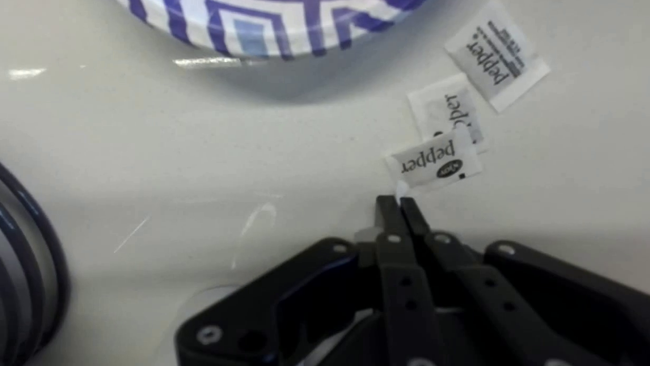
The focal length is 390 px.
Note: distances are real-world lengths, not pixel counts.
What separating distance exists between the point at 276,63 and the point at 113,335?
179mm

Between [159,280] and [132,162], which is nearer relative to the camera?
[132,162]

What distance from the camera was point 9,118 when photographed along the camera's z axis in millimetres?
172

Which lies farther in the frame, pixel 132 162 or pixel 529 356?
pixel 132 162

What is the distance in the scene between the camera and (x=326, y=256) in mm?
115

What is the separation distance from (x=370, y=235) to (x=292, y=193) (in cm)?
4.5

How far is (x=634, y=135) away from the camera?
6.76 inches

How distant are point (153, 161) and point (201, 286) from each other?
0.235 ft

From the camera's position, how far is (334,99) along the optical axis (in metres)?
0.167

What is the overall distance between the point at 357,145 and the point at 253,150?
0.156 feet

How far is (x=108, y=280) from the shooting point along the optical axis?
206mm

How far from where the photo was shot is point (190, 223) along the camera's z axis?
0.629ft

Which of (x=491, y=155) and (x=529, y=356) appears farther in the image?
(x=491, y=155)

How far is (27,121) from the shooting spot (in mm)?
173

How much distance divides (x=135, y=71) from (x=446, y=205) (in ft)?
0.498

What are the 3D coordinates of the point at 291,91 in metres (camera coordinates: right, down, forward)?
(-0.014, -0.040, 0.166)

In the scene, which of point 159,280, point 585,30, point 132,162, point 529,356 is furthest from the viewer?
point 159,280

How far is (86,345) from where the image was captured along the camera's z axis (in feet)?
0.735

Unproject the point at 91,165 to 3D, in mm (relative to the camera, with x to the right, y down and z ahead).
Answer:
(-109, -8, 180)

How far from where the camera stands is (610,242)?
0.193m

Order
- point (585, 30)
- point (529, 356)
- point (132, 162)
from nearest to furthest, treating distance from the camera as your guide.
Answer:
point (529, 356) < point (585, 30) < point (132, 162)

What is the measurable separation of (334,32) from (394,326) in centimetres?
8.9

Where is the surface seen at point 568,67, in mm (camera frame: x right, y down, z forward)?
(101, -48, 161)
